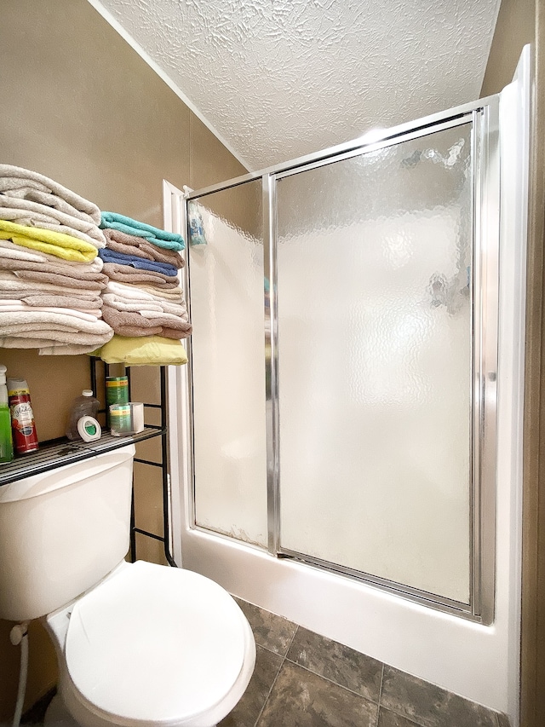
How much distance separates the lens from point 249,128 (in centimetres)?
154

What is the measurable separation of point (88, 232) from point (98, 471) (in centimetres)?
67

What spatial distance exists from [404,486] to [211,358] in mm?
968

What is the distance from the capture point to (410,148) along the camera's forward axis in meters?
1.01

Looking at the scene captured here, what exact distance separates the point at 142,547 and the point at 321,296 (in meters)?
1.30

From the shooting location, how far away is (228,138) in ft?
5.33

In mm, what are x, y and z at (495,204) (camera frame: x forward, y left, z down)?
(891, -670, -479)

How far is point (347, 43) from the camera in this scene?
1.10m

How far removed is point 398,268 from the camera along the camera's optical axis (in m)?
1.07

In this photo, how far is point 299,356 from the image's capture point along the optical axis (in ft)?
4.13

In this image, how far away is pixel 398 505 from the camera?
1.12 meters

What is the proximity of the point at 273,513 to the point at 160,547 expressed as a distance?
56cm

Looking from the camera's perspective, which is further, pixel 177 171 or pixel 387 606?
pixel 177 171

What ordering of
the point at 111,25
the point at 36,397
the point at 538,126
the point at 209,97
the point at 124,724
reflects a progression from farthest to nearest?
the point at 209,97 → the point at 111,25 → the point at 36,397 → the point at 538,126 → the point at 124,724

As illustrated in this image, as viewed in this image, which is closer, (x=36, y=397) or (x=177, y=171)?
(x=36, y=397)

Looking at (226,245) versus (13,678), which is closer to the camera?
(13,678)

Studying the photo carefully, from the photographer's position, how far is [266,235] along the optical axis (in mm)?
1252

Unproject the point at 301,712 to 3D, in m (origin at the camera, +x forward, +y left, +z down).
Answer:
(0.89, -0.09, 1.05)

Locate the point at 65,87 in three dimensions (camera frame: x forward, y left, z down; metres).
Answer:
(0.92, 0.64, -0.86)

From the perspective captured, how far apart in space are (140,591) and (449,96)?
7.41 ft

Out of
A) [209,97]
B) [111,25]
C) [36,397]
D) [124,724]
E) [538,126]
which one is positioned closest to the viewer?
[124,724]

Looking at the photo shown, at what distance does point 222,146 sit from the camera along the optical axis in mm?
1639

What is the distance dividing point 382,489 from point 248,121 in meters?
1.83
